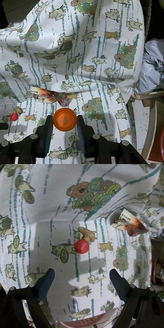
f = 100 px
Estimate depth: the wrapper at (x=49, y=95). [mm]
268
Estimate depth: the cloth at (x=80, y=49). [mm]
252
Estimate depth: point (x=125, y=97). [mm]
359
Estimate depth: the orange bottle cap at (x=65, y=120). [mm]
110
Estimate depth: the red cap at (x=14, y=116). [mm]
258
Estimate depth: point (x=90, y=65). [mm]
311
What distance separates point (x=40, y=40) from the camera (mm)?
181
